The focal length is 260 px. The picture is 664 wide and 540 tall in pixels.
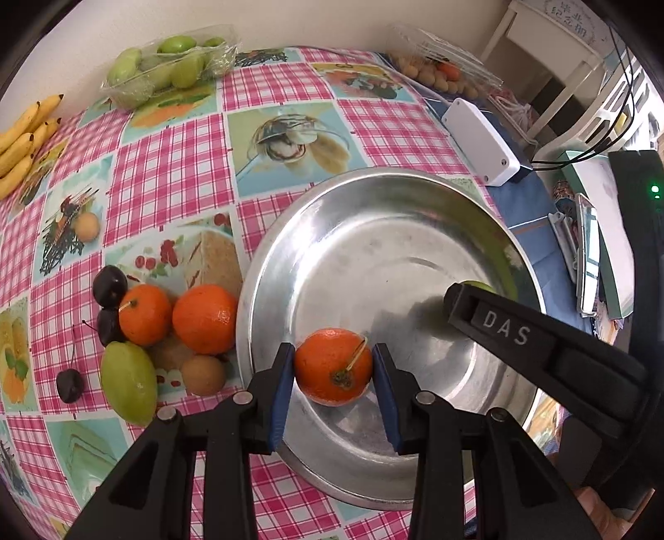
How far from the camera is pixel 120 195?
161 millimetres

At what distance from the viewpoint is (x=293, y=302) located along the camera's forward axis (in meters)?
0.159

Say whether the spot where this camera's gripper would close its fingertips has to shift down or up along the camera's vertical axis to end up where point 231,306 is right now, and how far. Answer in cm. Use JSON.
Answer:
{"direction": "up", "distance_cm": 2.4}

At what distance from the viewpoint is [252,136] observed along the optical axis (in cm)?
20.0

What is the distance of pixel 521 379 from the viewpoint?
16.0 cm

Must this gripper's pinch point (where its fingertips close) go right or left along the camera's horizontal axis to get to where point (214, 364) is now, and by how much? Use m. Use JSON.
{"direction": "left", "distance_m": 0.065}

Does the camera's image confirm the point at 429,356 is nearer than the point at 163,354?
No

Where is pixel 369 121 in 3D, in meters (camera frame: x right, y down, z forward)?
(0.043, -0.178, 0.233)

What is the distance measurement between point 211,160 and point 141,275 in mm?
112

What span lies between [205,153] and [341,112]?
0.485 ft

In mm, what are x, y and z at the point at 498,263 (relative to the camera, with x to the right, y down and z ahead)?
(150, -20, 191)

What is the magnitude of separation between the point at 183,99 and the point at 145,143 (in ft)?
0.268

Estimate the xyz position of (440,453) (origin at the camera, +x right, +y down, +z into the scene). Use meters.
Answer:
(0.028, 0.043, 0.051)

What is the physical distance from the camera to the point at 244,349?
0.390ft

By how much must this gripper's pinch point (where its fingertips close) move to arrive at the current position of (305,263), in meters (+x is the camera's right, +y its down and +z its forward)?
(-0.016, -0.049, 0.033)

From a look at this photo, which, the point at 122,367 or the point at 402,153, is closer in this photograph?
the point at 122,367

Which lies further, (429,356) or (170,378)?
(429,356)

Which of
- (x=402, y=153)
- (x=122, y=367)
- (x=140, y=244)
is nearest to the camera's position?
(x=122, y=367)

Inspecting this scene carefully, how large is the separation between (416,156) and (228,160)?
184 mm

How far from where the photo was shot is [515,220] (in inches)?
9.26

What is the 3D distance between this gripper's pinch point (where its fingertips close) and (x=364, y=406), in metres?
0.054

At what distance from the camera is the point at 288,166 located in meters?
0.196

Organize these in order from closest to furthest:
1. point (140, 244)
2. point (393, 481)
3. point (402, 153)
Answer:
1. point (393, 481)
2. point (140, 244)
3. point (402, 153)

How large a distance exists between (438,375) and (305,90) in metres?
0.318

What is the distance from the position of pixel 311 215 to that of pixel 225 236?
0.066 meters

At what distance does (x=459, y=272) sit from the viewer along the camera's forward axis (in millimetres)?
193

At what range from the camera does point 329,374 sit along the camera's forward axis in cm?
10.2
